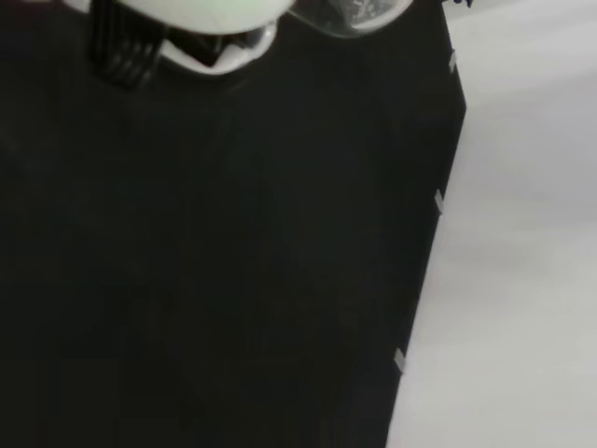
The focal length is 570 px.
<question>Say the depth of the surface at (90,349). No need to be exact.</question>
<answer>0.36 meters.</answer>
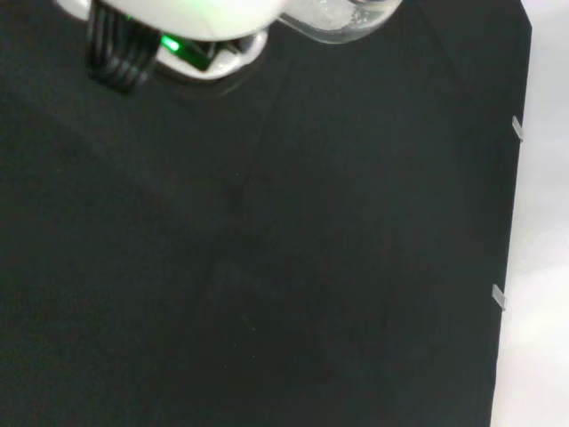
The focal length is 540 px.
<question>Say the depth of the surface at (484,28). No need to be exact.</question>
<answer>0.82 meters.</answer>
